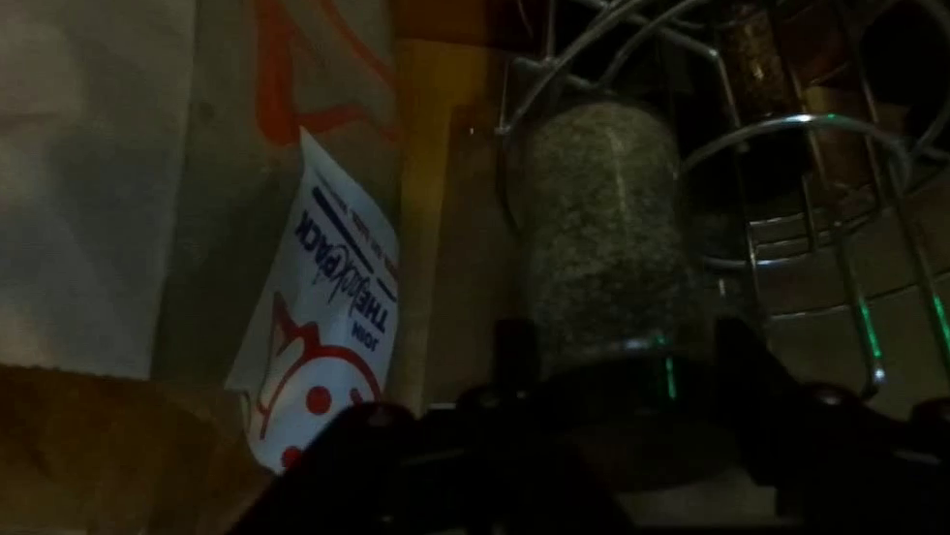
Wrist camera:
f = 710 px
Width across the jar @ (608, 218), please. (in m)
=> 0.038 meters
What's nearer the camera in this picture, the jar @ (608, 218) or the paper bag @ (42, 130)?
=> the paper bag
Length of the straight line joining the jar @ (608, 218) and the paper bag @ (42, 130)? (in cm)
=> 11.5 centimeters
